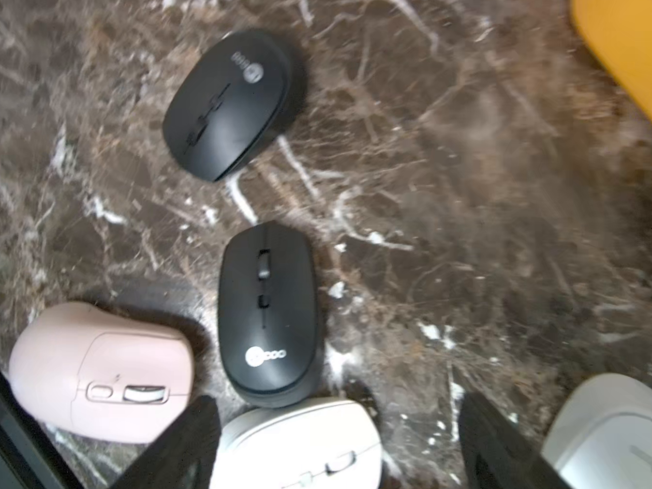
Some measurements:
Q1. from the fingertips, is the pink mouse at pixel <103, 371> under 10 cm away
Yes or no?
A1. No

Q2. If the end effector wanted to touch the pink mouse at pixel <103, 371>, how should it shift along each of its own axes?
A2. 12.5 cm left / 5.2 cm down / 5.8 cm forward

